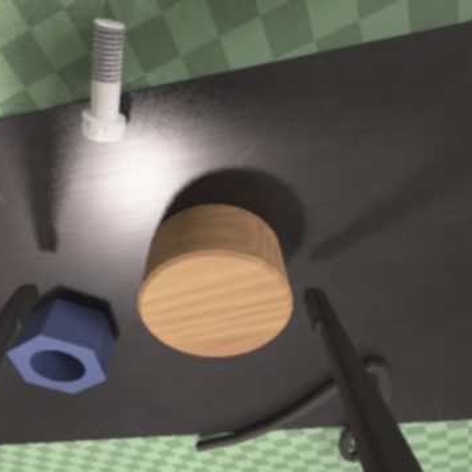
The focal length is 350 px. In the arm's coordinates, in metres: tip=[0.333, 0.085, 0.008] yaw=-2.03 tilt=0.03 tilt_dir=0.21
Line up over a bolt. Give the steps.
Bolt: at (105, 84)
Spot straight below the gripper: (173, 264)
Error right in the image: about -0.014 m
Error up in the image: about 0.072 m
Image right, in the arm's axes = (cos(yaw), sin(yaw)) = (cos(-2.03), sin(-2.03)) = (-0.443, -0.896)
Image up, in the arm's axes = (-sin(yaw), cos(yaw)) = (0.896, -0.443)
Move = error right * image right + error up * image up = -0.014 * (-0.443, -0.896) + 0.072 * (0.896, -0.443) = (0.071, -0.019) m
Goal = tip + move = (0.333, 0.085) + (0.071, -0.019) = (0.404, 0.066) m
Distance to move = sqrt(0.071^2 + (-0.019)^2) = 0.073 m
Lined up before moving (within 0.02 m)? 0.073 >= 0.02, so no
